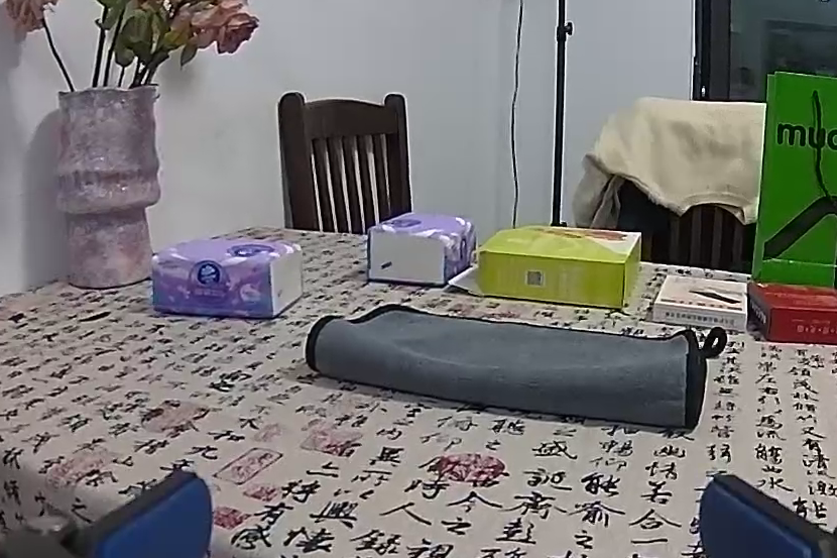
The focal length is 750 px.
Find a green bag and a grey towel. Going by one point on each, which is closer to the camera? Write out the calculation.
Green bag: pixel (834, 137), depth ≈ 76.8 cm
Grey towel: pixel (469, 360), depth ≈ 54.3 cm
Depths: 54.3 < 76.8
Closer to the camera: grey towel
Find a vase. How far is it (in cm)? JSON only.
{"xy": [105, 128], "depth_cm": 79.1}
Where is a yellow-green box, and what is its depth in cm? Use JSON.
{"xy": [548, 264], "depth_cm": 80.3}
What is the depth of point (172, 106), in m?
1.06
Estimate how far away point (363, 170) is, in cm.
154.5
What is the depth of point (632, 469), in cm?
44.0
